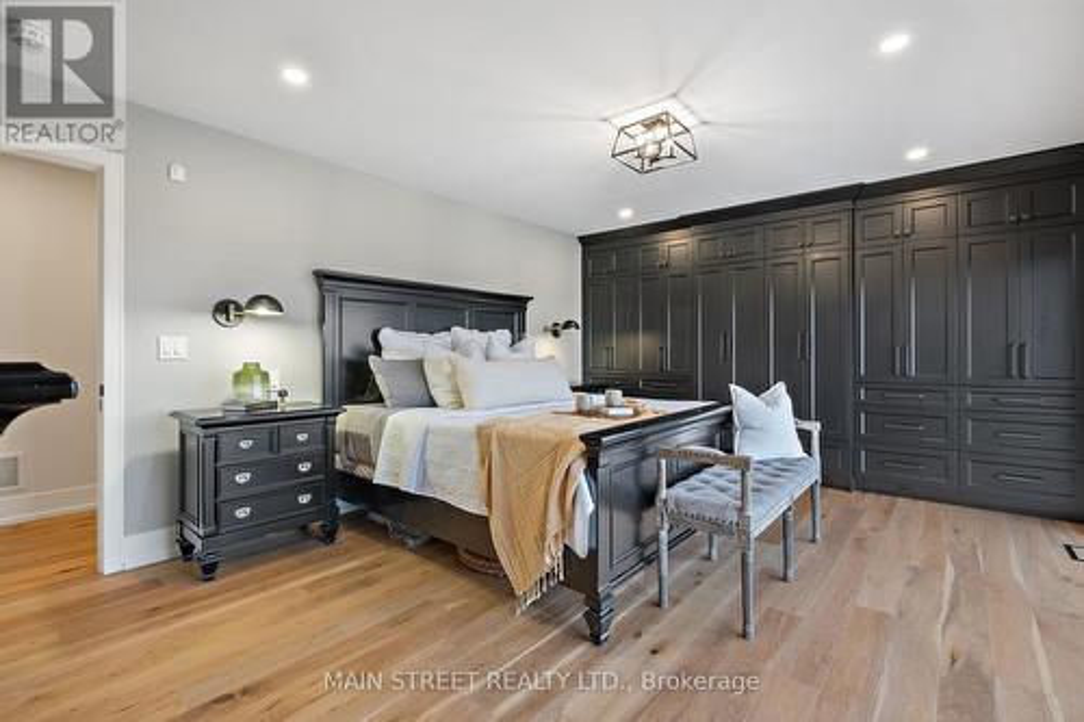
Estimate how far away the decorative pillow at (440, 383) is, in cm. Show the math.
Edge pixels: (440, 350), (444, 408)
Real span ≈ 37.0 cm
Span in pixels = √((444 − 440)² + (408 − 350)²) = 58 px
Focal length ≈ 490 px
Depth = focal length × real span ÷ span in pixels = 490 × 37.0 ÷ 58 = 312.6 cm
